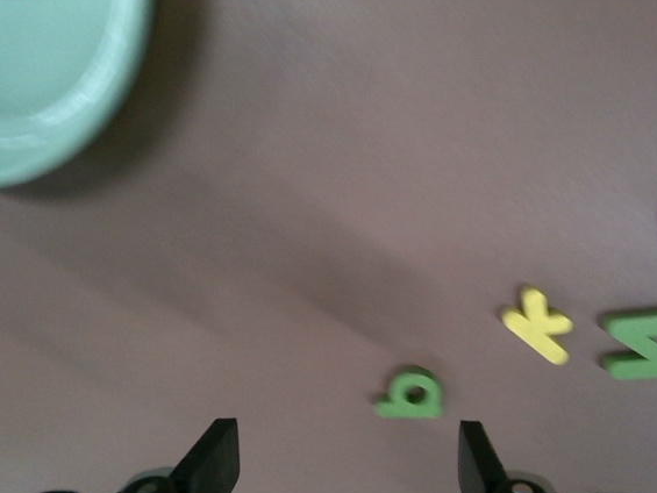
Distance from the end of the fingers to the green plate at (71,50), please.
Something like 212 millimetres.
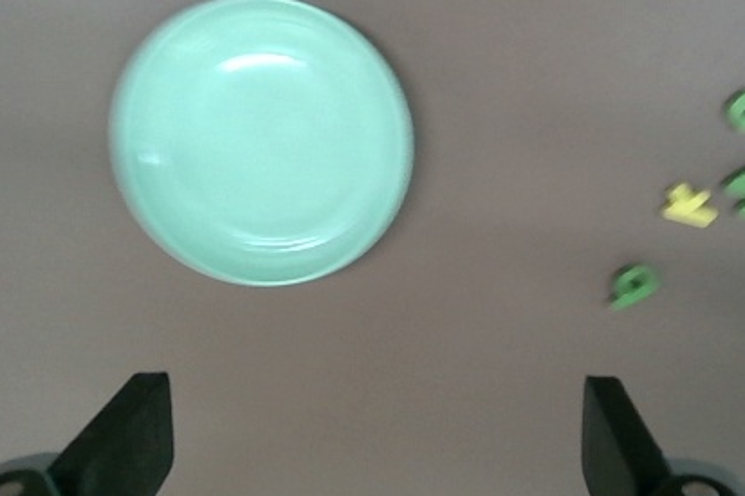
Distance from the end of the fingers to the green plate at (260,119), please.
Something like 355 millimetres.
